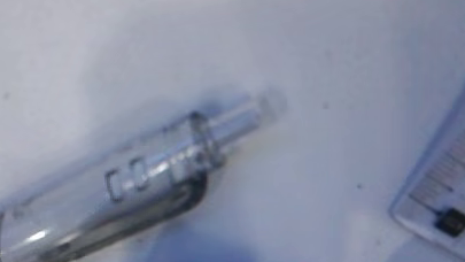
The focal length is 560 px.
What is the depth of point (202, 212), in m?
0.109
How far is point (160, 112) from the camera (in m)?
0.101
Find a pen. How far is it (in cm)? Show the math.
Location: (148, 180)
Edge pixels: (50, 188), (82, 256)
Span in pixels = sqrt((82 - 50)^2 + (256 - 188)^2) = 75 px
Real span ≈ 1.4 cm
Distance from the camera = focal length * real span / span in pixels = 560 * 1.4 / 75 = 10.5 cm
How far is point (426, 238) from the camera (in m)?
0.108
